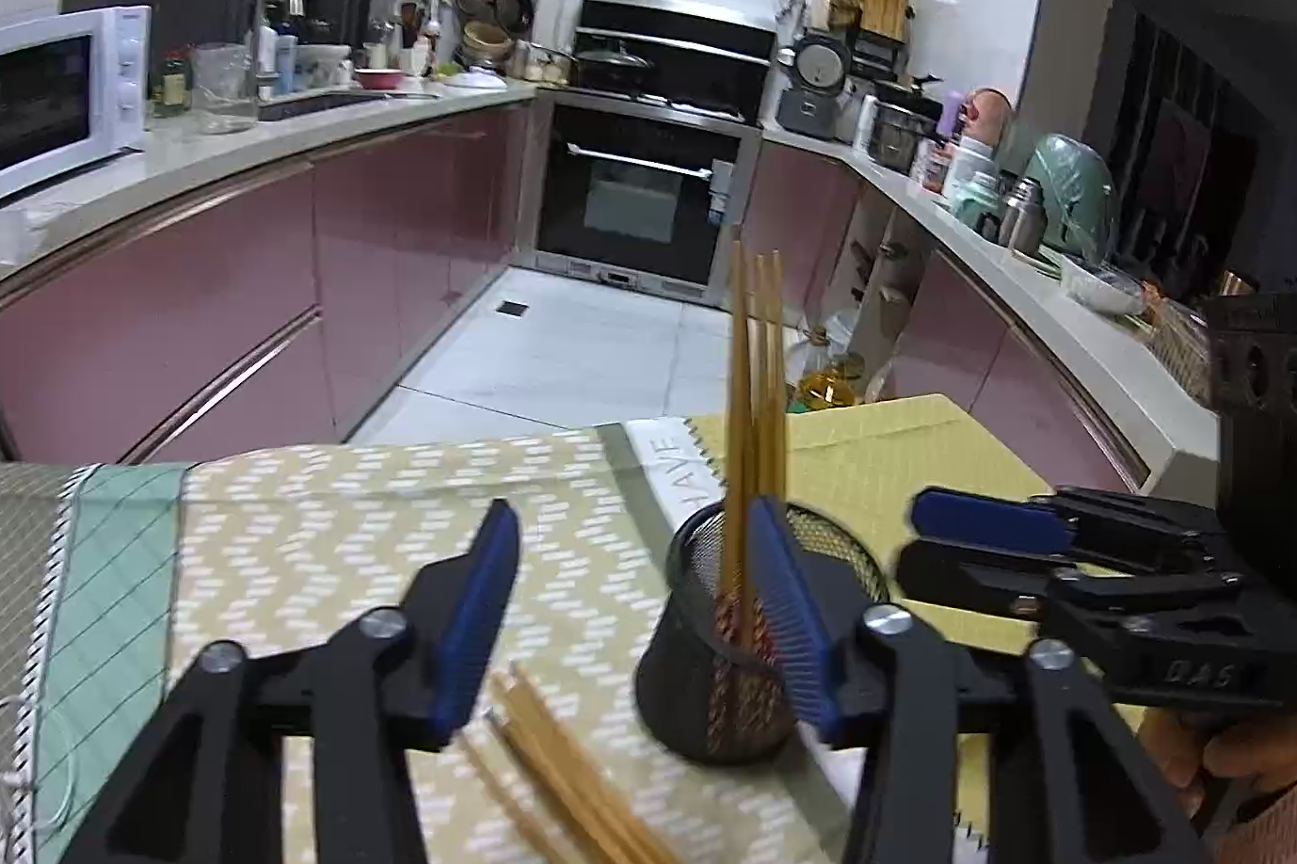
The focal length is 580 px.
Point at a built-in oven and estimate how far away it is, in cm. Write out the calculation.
Location: (646, 190)
Edges: (543, 176), (741, 217)
Apparent span = √((741 - 543)² + (217 - 176)²) = 202 px
True span ≈ 82.2 cm
Distance from the camera = focal length · true span / apparent span = 580 · 82.2 / 202 = 236.0 cm
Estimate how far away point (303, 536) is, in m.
0.268
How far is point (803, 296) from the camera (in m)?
2.342
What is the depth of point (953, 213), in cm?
120.1
